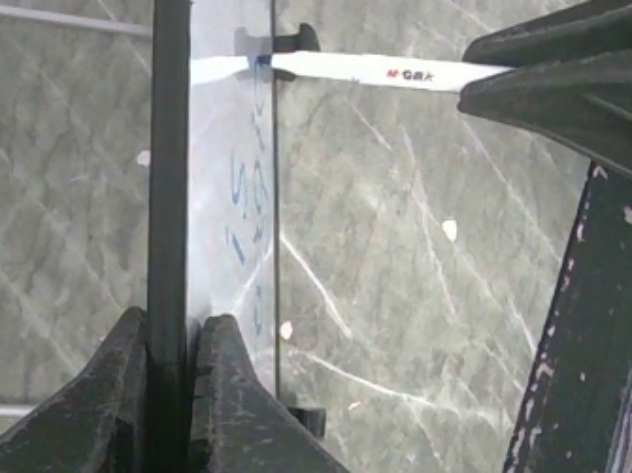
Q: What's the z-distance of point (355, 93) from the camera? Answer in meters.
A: Roughly 0.39m.
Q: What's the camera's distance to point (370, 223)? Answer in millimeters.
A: The depth is 385mm.
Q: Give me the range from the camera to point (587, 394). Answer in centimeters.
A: I'd estimate 44cm.
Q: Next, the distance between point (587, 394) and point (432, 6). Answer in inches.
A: It's about 8in.
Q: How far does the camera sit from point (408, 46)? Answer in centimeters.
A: Depth: 42cm.
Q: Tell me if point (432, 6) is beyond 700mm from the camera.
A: No
